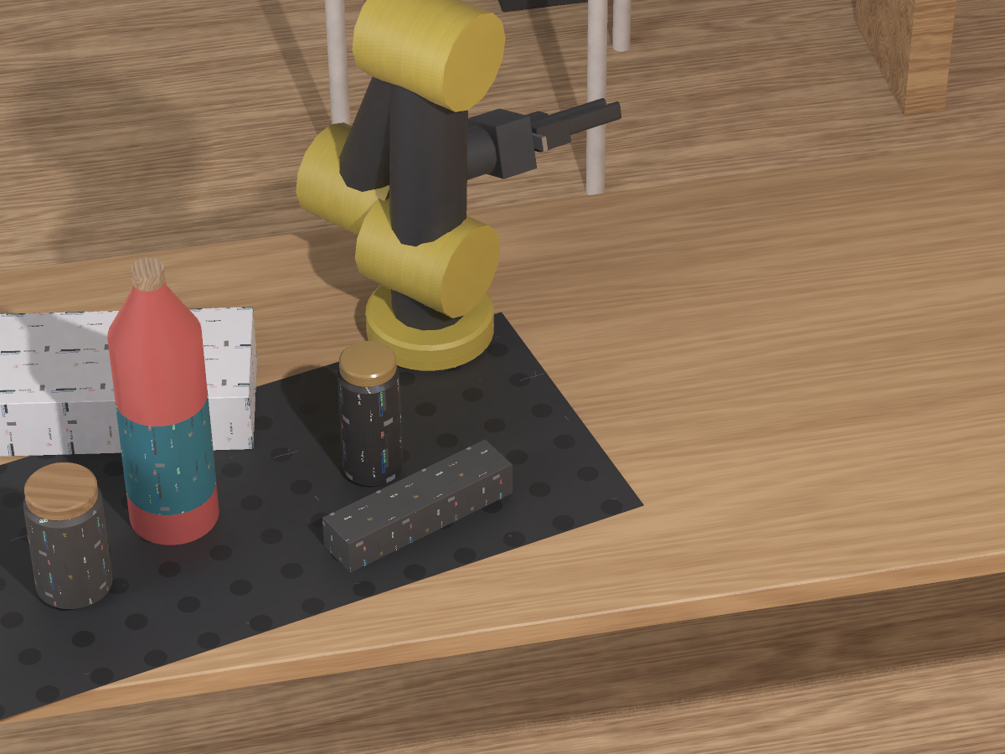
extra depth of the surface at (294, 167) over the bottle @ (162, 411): 1.73 m
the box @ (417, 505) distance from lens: 2.94 m
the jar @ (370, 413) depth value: 2.95 m
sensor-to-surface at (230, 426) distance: 3.04 m
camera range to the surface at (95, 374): 3.04 m
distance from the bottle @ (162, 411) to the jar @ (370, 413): 0.22 m
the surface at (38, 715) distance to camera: 2.82 m
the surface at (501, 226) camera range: 3.34 m
